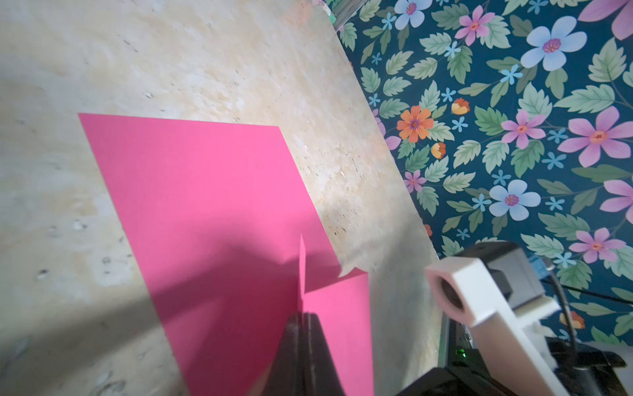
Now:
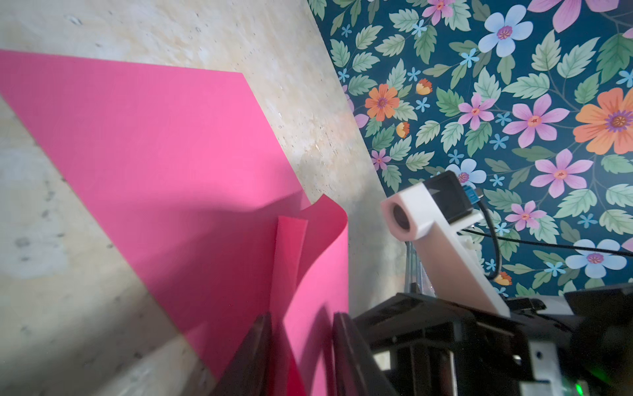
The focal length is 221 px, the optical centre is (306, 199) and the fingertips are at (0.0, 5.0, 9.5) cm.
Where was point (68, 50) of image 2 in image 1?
[142, 117]
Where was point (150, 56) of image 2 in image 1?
[198, 112]
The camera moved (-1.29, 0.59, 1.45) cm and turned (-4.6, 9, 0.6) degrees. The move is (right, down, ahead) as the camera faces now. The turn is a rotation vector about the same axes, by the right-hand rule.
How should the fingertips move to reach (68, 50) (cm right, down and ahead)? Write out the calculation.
In image 1: (142, 117)
Lens distortion: small
With the camera's turn undone = (142, 117) rotated by (4.6, -9, -0.6) degrees = (71, 84)
Shift in y = 84 - 50 = 34 px
Pixels from centre = 84 - 199 = -115 px
Depth = (focal length × move down - pixels from centre × move ahead) / shift = (221 × 0.59 - (-115) × 1.45) / 34 = (130.39 - (-166.75)) / 34 = 297.14 / 34 = 8.7 cm
Right of the camera ≈ -9.4 cm
Down from the camera ≈ -5.6 cm
From the fingertips = (right, down, depth) - fingertips = (-9.4, -5.6, 8.7) - (0.0, 5.0, 9.5) = (-9.4, -10.6, -0.8) cm
Would the fingertips close on that exact spot? no
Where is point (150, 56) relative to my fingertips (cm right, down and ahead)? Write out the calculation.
In image 1: (198, 112)
Lens distortion: small
With the camera's turn undone = (198, 112) rotated by (4.6, -9, -0.6) degrees = (144, 82)
Shift in y = 82 - 56 = 26 px
Pixels from centre = 82 - 199 = -117 px
Depth = (focal length × move down - pixels from centre × move ahead) / shift = (221 × 0.59 - (-117) × 1.45) / 26 = (130.39 - (-169.65)) / 26 = 300.04 / 26 = 11.5 cm
Right of the camera ≈ -8.1 cm
Down from the camera ≈ -7.0 cm
From the fingertips = (right, down, depth) - fingertips = (-8.1, -7.0, 11.5) - (0.0, 5.0, 9.5) = (-8.1, -12.0, 2.0) cm
Would the fingertips close on that exact spot? no
